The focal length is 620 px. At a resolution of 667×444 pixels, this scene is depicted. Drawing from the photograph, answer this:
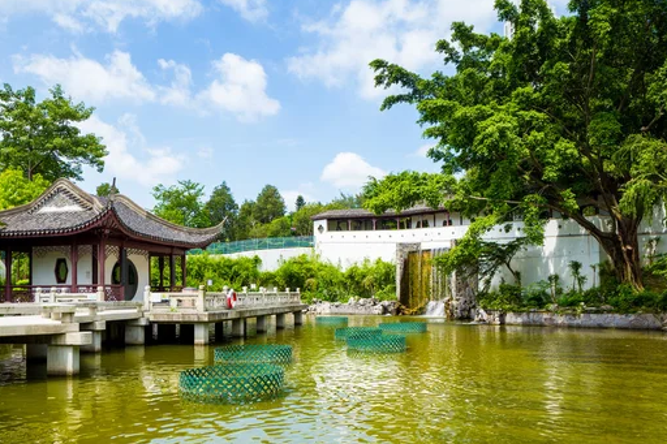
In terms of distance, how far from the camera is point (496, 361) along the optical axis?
1629cm

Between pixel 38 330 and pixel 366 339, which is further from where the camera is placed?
pixel 366 339

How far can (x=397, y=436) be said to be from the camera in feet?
27.9

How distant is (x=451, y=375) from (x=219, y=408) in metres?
5.71

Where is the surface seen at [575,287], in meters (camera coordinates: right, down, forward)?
(12.51, 3.38, 32.61)

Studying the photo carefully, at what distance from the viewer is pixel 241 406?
10.5 m

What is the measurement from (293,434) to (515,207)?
73.3ft

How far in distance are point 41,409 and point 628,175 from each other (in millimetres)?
25286

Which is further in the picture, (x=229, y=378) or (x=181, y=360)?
(x=181, y=360)

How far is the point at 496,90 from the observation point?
28.8 meters

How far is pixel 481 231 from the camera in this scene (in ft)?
93.3

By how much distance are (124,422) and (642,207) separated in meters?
22.4

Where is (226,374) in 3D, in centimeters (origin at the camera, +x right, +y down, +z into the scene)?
(-199, 282, 1145)

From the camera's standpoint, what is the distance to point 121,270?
23156 mm

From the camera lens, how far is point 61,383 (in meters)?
12.5

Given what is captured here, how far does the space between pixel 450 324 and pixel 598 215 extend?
10.2 meters

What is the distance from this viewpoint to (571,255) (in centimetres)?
3314

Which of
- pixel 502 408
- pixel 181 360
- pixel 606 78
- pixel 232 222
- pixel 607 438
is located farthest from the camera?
pixel 232 222

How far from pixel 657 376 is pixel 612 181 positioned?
17.2m

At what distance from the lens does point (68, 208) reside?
2313 centimetres

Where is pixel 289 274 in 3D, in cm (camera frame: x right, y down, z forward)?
(-325, 388, 4612)

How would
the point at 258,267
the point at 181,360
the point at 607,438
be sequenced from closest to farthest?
1. the point at 607,438
2. the point at 181,360
3. the point at 258,267

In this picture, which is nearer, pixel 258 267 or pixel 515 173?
pixel 515 173
